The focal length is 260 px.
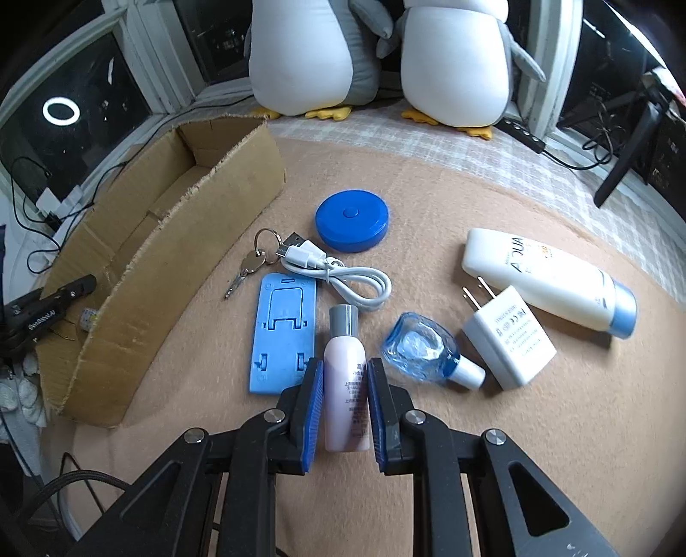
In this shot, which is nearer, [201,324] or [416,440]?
[416,440]

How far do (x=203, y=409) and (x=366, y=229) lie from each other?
0.506 ft

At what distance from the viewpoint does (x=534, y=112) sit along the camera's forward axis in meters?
0.20

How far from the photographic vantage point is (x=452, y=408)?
0.406 ft

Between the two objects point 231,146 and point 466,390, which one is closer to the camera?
point 466,390

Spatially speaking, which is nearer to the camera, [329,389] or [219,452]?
[219,452]

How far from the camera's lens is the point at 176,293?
15.1 cm

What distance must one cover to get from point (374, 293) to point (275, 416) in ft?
0.32

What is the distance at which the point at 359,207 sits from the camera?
17.3 cm

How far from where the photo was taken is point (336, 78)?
218 millimetres

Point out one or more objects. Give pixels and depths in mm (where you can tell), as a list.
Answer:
- coiled white USB cable [343,274]
- round blue case [352,219]: 169 mm
- tan felt mat [429,180]: 196 mm
- white wall charger [508,334]: 114 mm
- small clear blue bottle [422,349]
- small pink bottle [346,373]: 115 mm

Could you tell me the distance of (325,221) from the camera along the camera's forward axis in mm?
171

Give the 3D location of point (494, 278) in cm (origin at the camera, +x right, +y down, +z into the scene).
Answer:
(8.6, -1.1, 13.6)

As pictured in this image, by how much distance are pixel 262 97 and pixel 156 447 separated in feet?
1.28

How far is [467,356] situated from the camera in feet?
0.44

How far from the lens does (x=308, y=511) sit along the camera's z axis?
0.11 metres

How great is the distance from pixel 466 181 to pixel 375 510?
244 millimetres

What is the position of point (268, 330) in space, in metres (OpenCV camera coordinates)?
(-0.044, 0.019, 0.149)
